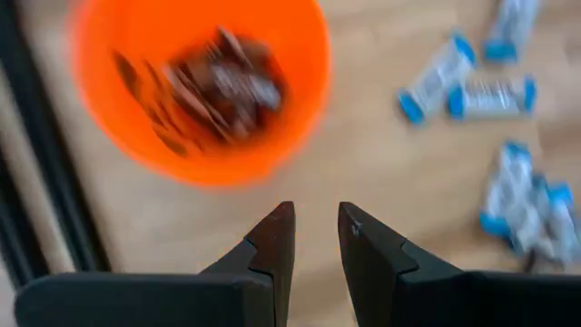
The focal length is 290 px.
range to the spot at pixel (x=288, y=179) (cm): 29.6
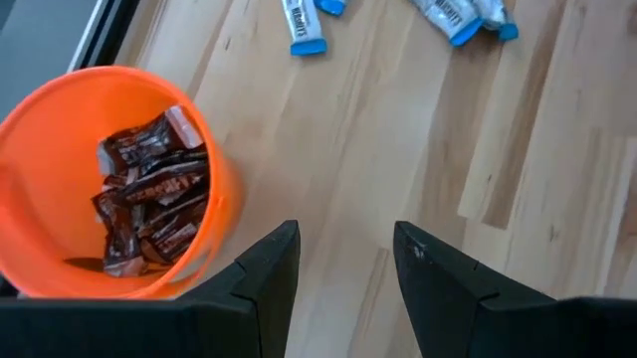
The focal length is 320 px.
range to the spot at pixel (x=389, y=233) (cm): 28.7
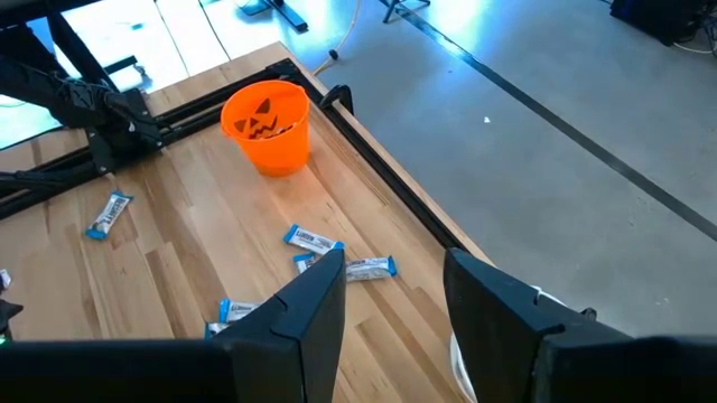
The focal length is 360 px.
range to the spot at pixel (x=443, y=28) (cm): 243.0
